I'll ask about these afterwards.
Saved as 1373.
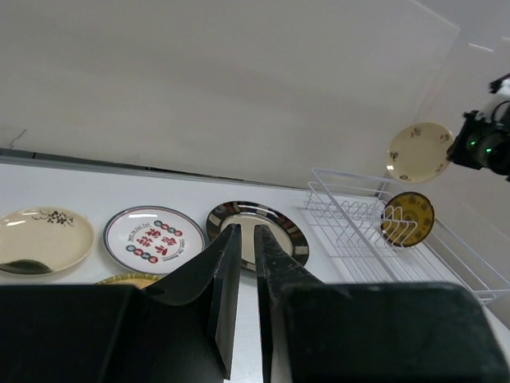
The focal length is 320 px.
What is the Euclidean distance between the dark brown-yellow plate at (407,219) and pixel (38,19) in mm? Best guess: 882 millimetres.
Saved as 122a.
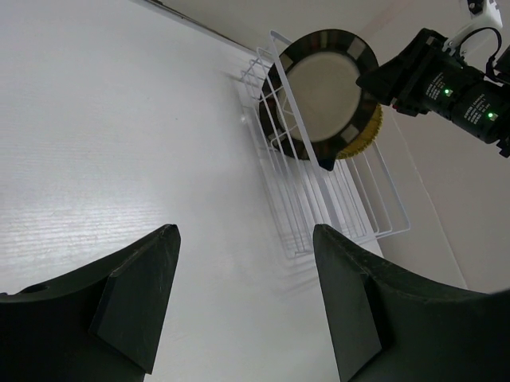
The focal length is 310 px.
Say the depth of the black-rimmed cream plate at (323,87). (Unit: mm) Looks like 537 millimetres.
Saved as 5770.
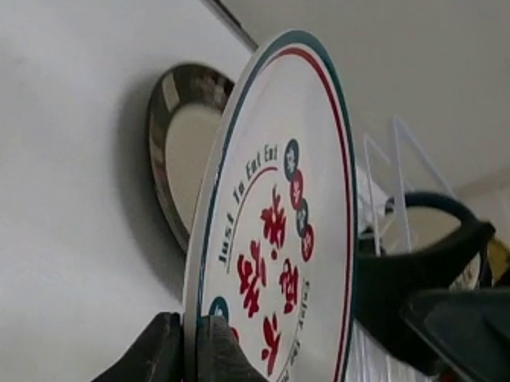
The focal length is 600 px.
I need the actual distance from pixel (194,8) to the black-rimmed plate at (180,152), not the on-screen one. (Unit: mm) About 192 millimetres.
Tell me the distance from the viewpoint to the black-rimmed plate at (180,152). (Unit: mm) Approximately 491 millimetres.
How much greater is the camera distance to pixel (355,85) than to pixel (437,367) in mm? Pixel (355,85) is farther by 499 millimetres.
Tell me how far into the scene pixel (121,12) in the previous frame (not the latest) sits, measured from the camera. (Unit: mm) The camera is 467 millimetres from pixel (121,12) in the previous frame (not the latest).
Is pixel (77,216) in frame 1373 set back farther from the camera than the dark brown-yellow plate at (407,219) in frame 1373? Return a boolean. False
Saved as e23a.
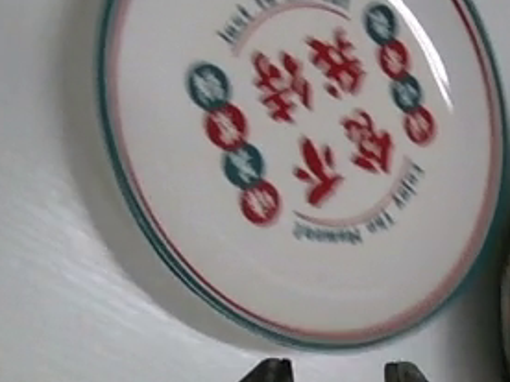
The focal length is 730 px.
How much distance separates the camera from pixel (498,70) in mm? Somewhere near 318 millimetres.
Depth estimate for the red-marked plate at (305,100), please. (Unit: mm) The red-marked plate at (305,100) sits about 282 millimetres away.
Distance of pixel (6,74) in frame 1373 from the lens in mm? About 590 millimetres.
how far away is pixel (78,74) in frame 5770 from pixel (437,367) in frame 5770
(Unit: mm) 306 millimetres
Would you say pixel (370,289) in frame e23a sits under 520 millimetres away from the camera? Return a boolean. True
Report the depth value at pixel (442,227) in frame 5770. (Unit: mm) The depth is 694 millimetres.
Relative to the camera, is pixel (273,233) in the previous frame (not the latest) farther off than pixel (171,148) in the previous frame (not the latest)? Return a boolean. False
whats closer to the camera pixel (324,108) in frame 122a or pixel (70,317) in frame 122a It looks like pixel (70,317) in frame 122a is nearer.
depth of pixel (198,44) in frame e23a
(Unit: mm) Approximately 263 millimetres.
